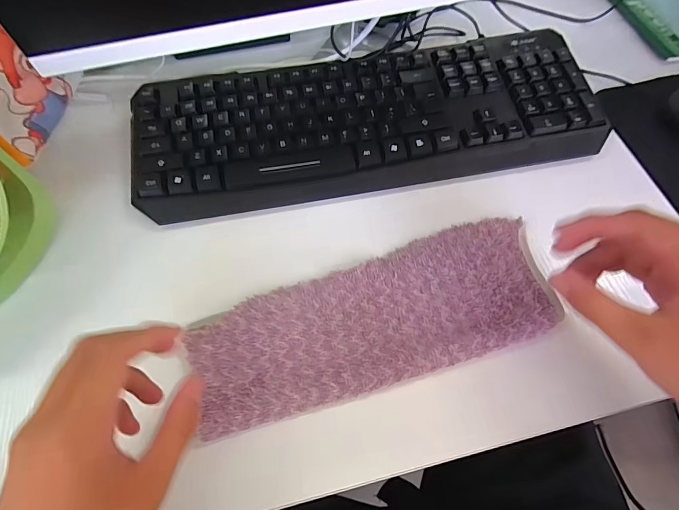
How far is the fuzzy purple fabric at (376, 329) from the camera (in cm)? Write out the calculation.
Edge pixels: (198, 431), (562, 304)
Real size ≈ 28.8 cm
Apparent size = √((562 − 198)² + (431 − 304)²) = 386 px
Focal length ≈ 380 px
Distance from the camera = focal length × real size ÷ apparent size = 380 × 28.8 ÷ 386 = 28.4 cm
